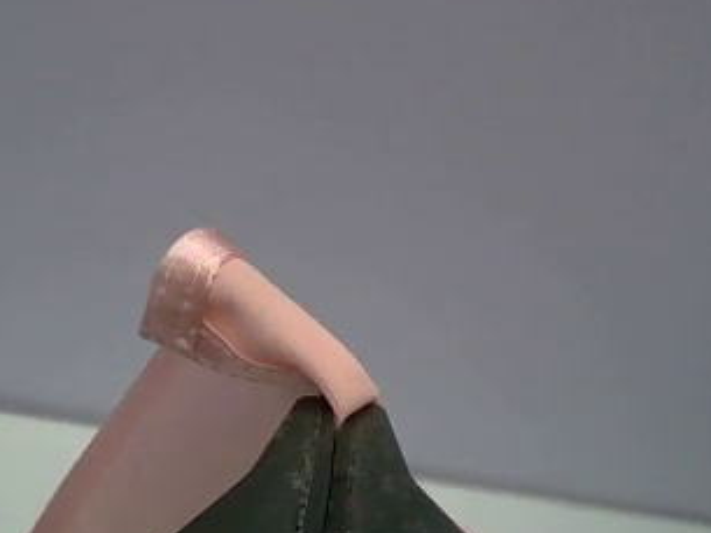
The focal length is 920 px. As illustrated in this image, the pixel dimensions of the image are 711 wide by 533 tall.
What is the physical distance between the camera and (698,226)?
2.321 ft

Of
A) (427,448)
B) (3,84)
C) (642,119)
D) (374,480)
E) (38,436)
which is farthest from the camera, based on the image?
(427,448)

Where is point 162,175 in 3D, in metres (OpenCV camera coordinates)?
(-0.131, -0.061, 0.625)

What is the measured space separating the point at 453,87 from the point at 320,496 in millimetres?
519

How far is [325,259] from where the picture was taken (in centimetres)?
69.7

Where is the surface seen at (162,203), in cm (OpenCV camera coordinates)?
(-13.4, -4.3, 64.2)

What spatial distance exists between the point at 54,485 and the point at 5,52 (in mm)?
372

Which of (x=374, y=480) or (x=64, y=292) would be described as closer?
(x=374, y=480)

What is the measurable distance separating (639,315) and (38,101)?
507 millimetres

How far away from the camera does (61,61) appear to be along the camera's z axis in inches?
21.85

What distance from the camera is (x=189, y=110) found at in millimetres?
589

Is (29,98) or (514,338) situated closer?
(29,98)

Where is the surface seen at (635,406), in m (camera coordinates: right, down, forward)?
(0.274, 0.137, 0.879)

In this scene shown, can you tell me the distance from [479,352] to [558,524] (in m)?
0.282

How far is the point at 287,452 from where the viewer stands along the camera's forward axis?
0.373 ft

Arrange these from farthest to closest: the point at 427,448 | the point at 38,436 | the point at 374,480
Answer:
the point at 427,448
the point at 38,436
the point at 374,480

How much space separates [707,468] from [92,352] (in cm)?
65.9

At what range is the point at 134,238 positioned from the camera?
2.173 feet

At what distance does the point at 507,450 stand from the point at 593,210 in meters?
0.324

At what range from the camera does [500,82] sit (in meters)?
0.595

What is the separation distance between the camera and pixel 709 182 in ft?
2.209

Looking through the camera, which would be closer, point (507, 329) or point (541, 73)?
point (541, 73)

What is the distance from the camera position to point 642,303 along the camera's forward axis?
76.8 centimetres
